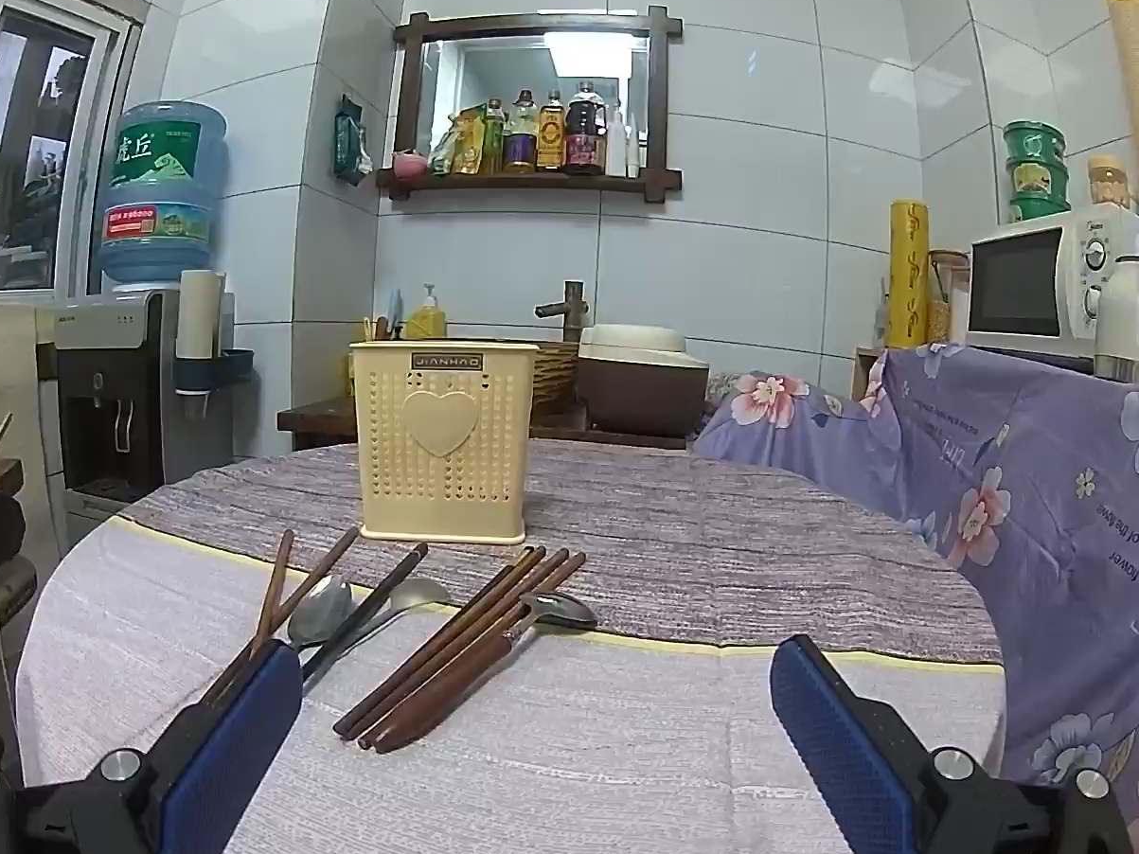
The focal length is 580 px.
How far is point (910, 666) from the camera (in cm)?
27.6
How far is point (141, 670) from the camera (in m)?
0.24
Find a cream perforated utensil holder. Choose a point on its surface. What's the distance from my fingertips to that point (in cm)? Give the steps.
Where the fingertips would meet: at (539, 636), depth ≈ 12.9 cm
Cream perforated utensil holder: at (440, 409), depth ≈ 43.0 cm
Ahead = object depth − fingertip depth = 43.0 − 12.9 = 30.1 cm
Right of the fingertips ≈ -7.1 cm
Down from the fingertips ≈ -8.6 cm
Distance = √(ahead² + right² + down²) = √(30.1² + (-7.1)² + (-8.6)²) = 32.1 cm
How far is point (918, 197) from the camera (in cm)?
119.2
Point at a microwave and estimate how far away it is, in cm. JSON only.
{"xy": [1014, 319], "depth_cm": 75.4}
